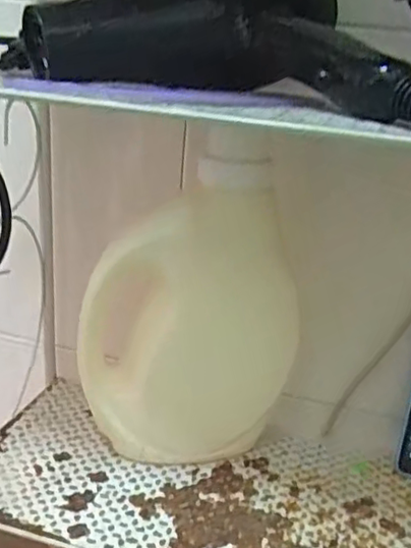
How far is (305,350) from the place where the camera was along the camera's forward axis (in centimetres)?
65.3

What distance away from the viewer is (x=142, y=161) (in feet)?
2.321

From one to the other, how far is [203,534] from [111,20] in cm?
38.0

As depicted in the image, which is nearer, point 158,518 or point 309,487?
point 158,518

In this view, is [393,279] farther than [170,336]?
Yes

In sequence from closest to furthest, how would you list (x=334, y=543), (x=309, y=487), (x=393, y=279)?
(x=334, y=543), (x=309, y=487), (x=393, y=279)

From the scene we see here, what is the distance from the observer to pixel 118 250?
528 mm

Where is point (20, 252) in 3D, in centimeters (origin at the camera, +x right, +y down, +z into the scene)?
(-19.1, -2.1, 66.7)

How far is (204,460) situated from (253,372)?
9.5 centimetres

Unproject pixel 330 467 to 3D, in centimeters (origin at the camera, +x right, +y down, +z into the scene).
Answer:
(12.0, 18.5, 59.5)

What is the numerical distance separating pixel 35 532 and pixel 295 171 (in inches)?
14.23

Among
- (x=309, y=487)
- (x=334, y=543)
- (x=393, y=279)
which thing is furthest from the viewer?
(x=393, y=279)

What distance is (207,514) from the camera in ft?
1.645

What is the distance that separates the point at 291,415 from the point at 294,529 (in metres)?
0.169

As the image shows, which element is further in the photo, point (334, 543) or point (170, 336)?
point (170, 336)

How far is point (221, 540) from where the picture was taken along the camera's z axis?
18.54 inches

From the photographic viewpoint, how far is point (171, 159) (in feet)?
2.330

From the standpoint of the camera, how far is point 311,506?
0.525 m

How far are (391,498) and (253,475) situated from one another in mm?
126

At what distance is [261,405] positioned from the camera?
57.6 cm

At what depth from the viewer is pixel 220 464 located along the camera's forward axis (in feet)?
1.879

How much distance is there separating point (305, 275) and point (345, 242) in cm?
4.7

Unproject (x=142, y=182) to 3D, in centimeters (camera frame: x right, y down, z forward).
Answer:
(-6.8, -9.5, 71.7)
